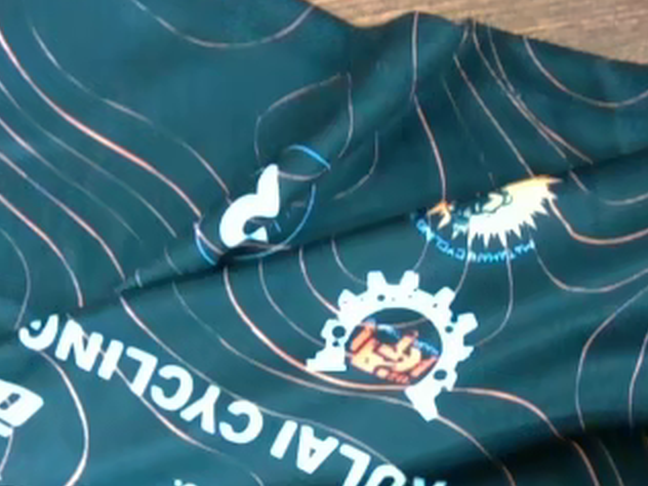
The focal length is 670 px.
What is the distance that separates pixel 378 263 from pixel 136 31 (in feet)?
0.373

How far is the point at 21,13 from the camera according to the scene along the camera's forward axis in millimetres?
236

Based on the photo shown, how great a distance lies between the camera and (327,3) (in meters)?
0.224

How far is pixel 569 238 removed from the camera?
0.201 metres

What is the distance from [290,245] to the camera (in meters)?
0.211

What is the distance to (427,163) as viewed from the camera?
21.0cm

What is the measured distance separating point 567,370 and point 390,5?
0.129 m

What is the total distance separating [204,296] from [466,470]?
0.316 feet

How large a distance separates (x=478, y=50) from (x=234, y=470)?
0.501ft

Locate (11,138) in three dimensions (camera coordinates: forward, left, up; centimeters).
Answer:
(22.8, 10.5, 3.5)

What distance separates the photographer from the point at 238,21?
0.226 metres

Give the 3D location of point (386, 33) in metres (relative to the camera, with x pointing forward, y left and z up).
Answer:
(0.220, -0.021, 0.068)

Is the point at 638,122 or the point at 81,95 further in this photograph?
the point at 81,95

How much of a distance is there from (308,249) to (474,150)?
61 millimetres

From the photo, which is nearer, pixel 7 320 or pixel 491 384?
pixel 491 384

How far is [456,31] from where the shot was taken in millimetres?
217

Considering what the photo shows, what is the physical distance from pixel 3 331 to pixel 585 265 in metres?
0.185

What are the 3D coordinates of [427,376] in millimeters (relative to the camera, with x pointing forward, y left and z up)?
(199, -31, -40)

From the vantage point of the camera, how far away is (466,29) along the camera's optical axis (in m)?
0.217

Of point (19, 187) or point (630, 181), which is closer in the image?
point (630, 181)

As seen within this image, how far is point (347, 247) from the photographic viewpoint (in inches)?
8.22
